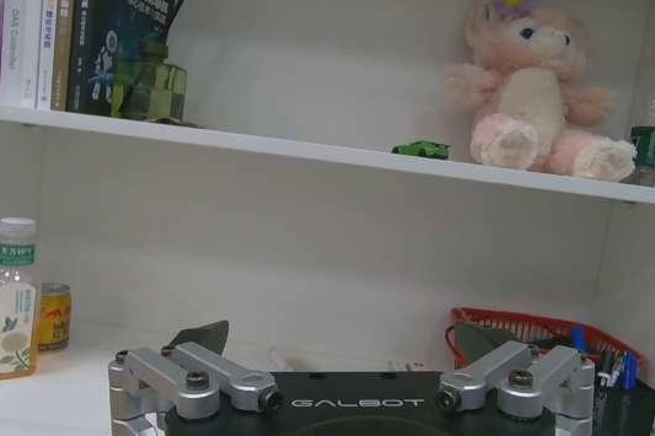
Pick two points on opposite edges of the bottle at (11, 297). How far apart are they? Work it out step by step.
Physical size ≈ 20.6 cm
Edges: (8, 377), (15, 217)
Size in the image = sqrt((15 - 8)^2 + (377 - 217)^2) = 160 px
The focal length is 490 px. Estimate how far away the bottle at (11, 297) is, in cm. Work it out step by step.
Depth = focal length * physical size / size in the image = 490 * 20.6 / 160 = 63.1 cm
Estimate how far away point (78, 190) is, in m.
0.824
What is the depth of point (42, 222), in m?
0.831
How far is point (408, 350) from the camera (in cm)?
84.2
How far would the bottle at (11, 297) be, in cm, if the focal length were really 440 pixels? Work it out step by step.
Depth = focal length * physical size / size in the image = 440 * 20.6 / 160 = 56.6 cm
